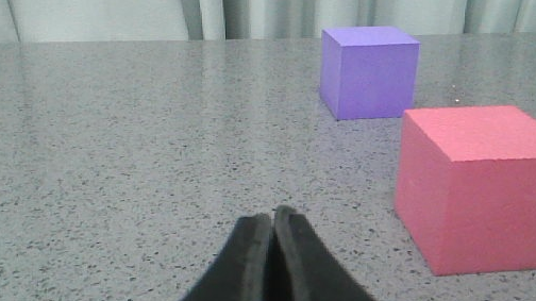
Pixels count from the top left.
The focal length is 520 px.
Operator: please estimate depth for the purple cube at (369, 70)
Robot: 39.3cm
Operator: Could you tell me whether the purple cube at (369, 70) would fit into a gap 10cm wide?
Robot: yep
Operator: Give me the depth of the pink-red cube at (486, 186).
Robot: 22.2cm
